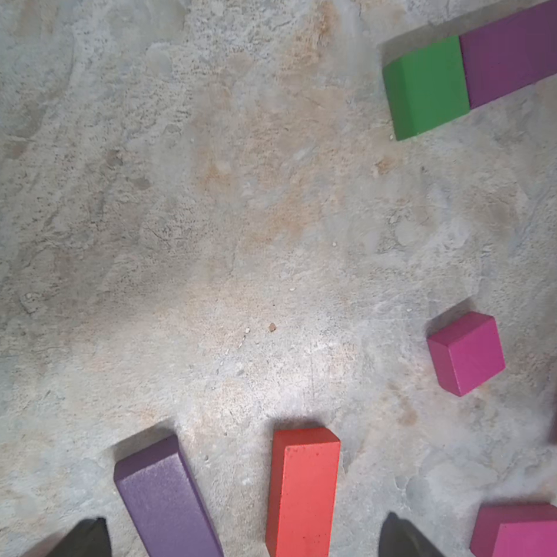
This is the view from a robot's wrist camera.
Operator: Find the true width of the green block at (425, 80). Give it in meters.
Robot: 0.032
